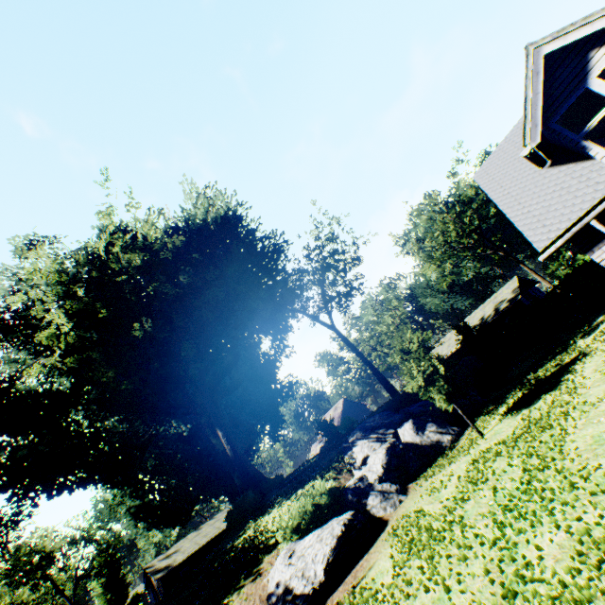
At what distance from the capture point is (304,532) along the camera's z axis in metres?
11.2

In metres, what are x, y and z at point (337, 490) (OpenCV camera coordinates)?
(1.44, 7.61, 12.27)

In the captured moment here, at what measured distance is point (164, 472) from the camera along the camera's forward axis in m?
34.7

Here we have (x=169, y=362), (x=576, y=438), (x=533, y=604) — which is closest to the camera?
(x=533, y=604)

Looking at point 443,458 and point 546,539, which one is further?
point 443,458

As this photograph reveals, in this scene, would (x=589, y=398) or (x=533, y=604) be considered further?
(x=589, y=398)

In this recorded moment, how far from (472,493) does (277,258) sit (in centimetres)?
2232

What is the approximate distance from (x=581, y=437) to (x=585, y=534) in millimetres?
3167

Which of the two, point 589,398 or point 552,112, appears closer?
point 552,112

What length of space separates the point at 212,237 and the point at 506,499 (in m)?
25.0

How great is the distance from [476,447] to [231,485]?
37.8 m

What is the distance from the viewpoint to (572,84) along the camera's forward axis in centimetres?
698

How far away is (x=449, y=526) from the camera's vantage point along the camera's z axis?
718cm

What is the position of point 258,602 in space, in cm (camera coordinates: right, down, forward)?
(-137, 935, 942)

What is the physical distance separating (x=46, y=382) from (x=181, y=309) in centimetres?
1199

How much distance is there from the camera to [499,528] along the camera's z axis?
573 centimetres

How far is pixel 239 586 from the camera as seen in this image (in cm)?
1067

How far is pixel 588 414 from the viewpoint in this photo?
7395 mm

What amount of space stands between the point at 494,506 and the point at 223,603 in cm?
995

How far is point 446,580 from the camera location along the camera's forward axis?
18.2 feet

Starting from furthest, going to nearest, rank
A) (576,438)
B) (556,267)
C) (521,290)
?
1. (556,267)
2. (521,290)
3. (576,438)

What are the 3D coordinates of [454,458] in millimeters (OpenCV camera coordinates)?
(5737, 5880, 11438)

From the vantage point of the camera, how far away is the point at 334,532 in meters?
10.1
